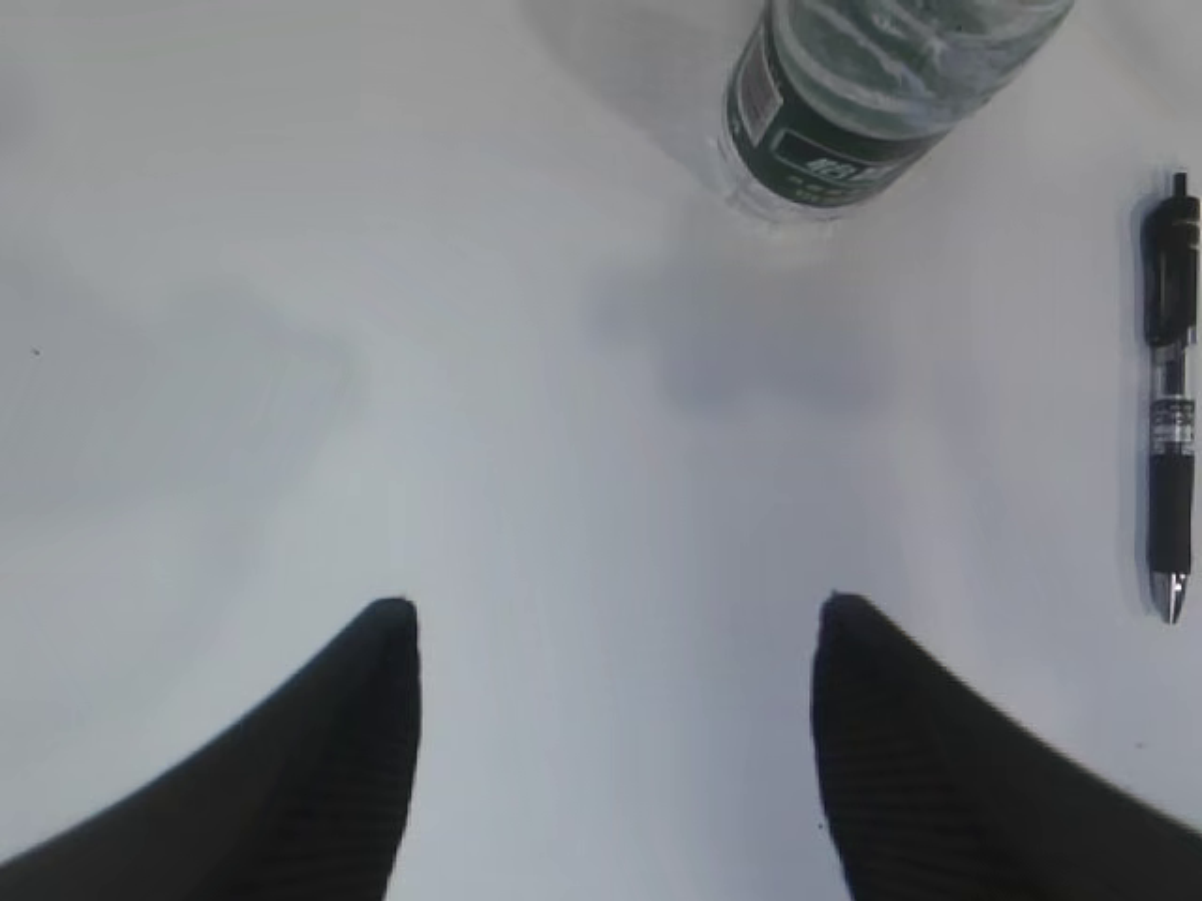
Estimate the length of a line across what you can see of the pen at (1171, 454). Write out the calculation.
True span ≈ 14.1 cm
Endpoints: (1171, 177), (1171, 624)
Span in pixels = 624 - 177 = 447 px
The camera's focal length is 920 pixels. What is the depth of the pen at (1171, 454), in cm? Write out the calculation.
Depth = focal length · true span / span in pixels = 920 · 14.1 / 447 = 29.0 cm
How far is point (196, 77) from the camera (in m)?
0.279
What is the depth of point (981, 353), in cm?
29.0
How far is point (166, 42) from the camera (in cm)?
27.9
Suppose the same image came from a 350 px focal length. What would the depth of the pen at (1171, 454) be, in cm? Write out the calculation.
Depth = focal length · true span / span in pixels = 350 · 14.1 / 447 = 11.0 cm
